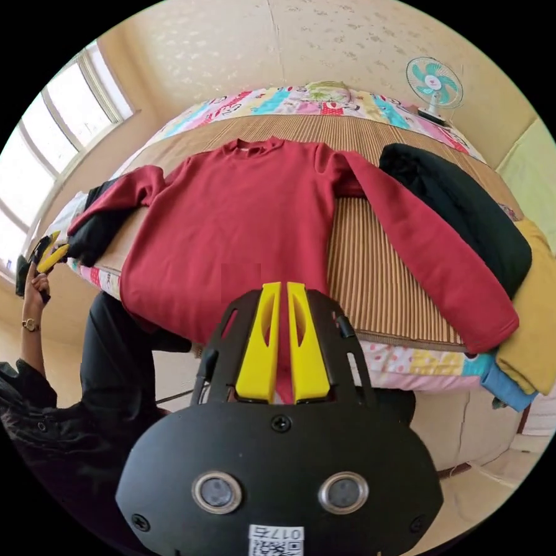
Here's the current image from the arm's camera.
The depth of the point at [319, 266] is 10.4 in.
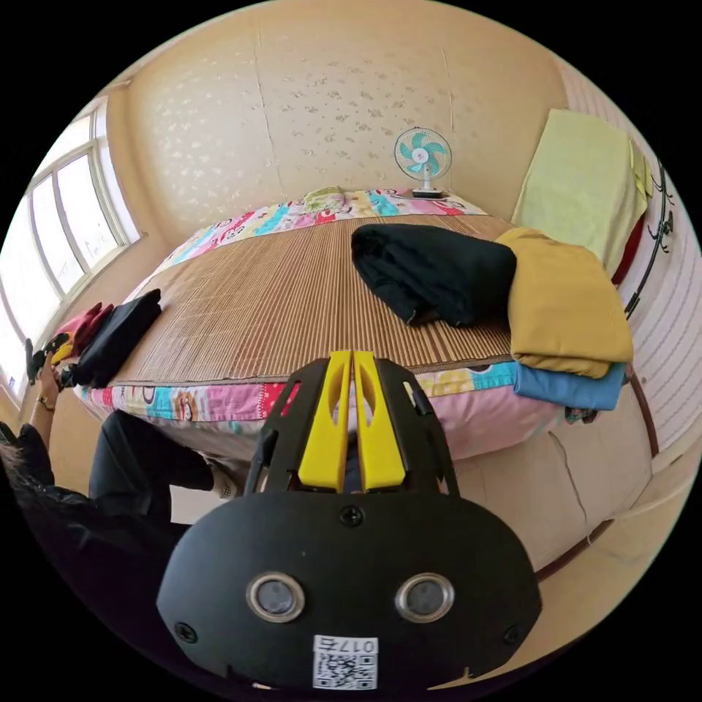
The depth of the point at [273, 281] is 25.8 in.
